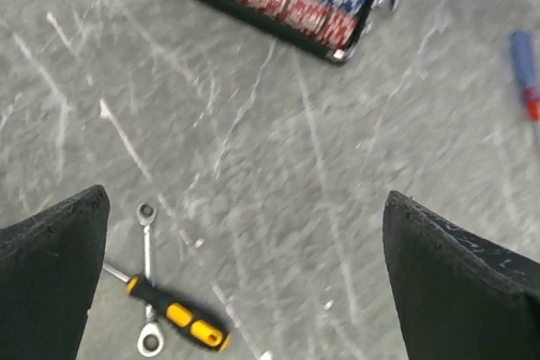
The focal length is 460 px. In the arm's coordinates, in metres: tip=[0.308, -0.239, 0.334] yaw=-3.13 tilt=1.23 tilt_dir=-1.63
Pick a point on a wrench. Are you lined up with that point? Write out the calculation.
Wrench: at (150, 343)
Spot straight below the gripper: (187, 268)
Gap right in the image ≈ -0.029 m
Gap up in the image ≈ -0.067 m
Image right, in the arm's axes = (cos(yaw), sin(yaw)) = (cos(-3.13), sin(-3.13)) = (-1.000, -0.012)
Image up, in the arm's axes = (-sin(yaw), cos(yaw)) = (0.012, -1.000)
Move = gap right · image right + gap up · image up = -0.029 · (-1.000, -0.012) + (-0.067) · (0.012, -1.000) = (0.028, 0.067) m
Goal = tip + move = (0.308, -0.239) + (0.028, 0.067) = (0.336, -0.172) m
Distance to move = √(0.028² + 0.067²) = 0.073 m
Lined up (within 0.02 m)? 0.073 ≥ 0.02, so no
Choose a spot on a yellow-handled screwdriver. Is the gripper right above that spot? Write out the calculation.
Yellow-handled screwdriver: at (200, 327)
Spot straight below the gripper: (187, 268)
Gap right in the image ≈ 0.013 m
Gap up in the image ≈ -0.052 m
Image right, in the arm's axes = (cos(yaw), sin(yaw)) = (cos(-3.13), sin(-3.13)) = (-1.000, -0.012)
Image up, in the arm's axes = (-sin(yaw), cos(yaw)) = (0.012, -1.000)
Move = gap right · image right + gap up · image up = 0.013 · (-1.000, -0.012) + (-0.052) · (0.012, -1.000) = (-0.014, 0.052) m
Goal = tip + move = (0.308, -0.239) + (-0.014, 0.052) = (0.294, -0.187) m
Distance to move = √((-0.014)² + 0.052²) = 0.054 m
Lined up (within 0.02 m)? 0.054 ≥ 0.02, so no
